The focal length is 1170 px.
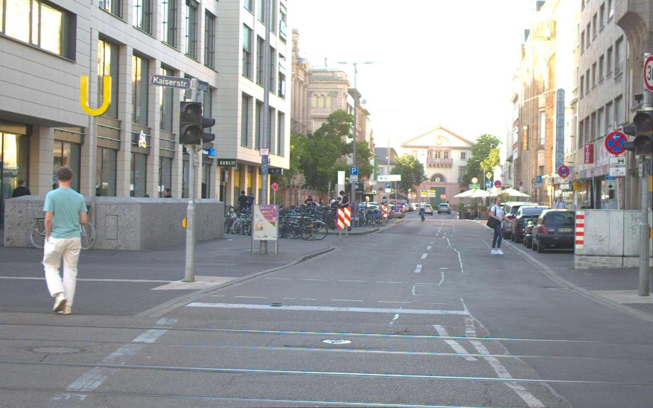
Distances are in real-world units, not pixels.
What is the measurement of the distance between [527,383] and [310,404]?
2.42 meters

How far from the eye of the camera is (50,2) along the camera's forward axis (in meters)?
37.7

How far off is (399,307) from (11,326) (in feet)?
19.8

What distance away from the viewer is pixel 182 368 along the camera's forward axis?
1084 centimetres

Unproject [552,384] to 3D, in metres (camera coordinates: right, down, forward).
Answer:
(2.07, 1.66, 10.57)

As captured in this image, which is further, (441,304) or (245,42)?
(245,42)

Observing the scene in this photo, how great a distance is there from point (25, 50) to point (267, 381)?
26.7 metres

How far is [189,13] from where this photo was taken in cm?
6198

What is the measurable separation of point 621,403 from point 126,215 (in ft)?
70.6

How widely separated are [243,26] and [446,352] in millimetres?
60652

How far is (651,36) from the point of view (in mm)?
49001

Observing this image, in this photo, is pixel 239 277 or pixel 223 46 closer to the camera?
pixel 239 277

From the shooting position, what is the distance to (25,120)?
38.2 m

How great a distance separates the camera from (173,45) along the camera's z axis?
5786 centimetres

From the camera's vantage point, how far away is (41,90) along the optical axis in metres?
36.3

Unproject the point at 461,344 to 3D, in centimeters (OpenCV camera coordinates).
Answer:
(159, 167, 1357)

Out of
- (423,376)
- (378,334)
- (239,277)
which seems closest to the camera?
(423,376)

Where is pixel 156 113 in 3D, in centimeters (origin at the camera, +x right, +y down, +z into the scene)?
(-820, -419, 5706)

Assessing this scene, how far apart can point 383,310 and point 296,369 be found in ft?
19.8

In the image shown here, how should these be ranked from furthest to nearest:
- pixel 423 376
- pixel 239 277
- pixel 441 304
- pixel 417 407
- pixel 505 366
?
pixel 239 277, pixel 441 304, pixel 505 366, pixel 423 376, pixel 417 407

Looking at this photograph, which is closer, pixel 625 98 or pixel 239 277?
pixel 239 277

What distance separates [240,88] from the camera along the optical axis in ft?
236

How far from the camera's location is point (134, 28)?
51.1 m
